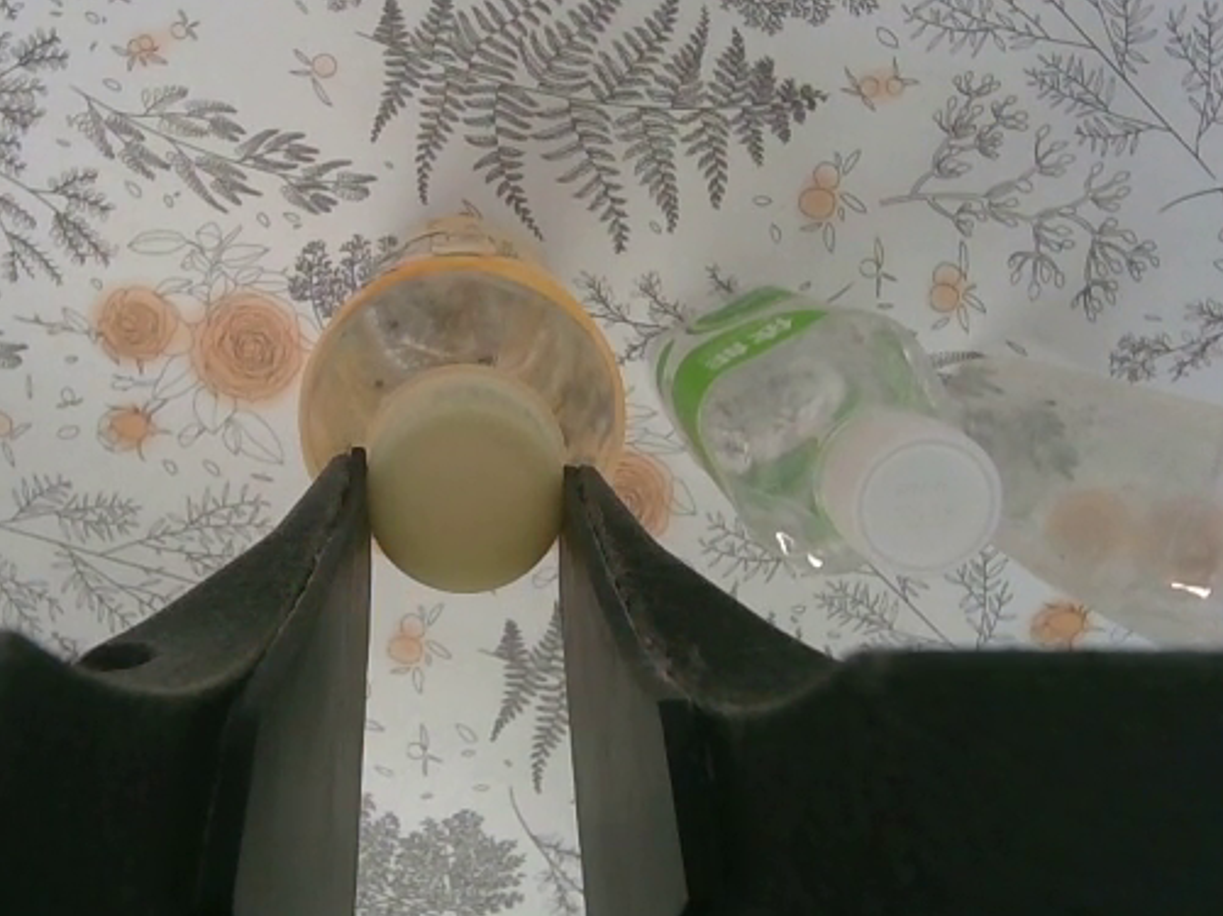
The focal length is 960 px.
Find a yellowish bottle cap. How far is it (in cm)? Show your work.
Pixel: (465, 487)
Endpoints: (466, 365), (466, 592)
Size in the image = 592 - 365 = 227 px
True size ~ 3.4 cm
Distance from the camera = focal length * true size / size in the image = 960 * 3.4 / 227 = 14.4 cm
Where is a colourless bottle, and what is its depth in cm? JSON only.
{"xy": [1126, 506], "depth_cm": 24.6}
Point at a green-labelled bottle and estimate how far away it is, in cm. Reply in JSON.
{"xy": [765, 396], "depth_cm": 24.6}
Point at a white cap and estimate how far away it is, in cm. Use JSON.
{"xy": [911, 489], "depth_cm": 19.1}
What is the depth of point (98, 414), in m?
0.354
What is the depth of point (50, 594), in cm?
36.4
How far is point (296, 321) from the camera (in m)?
0.349
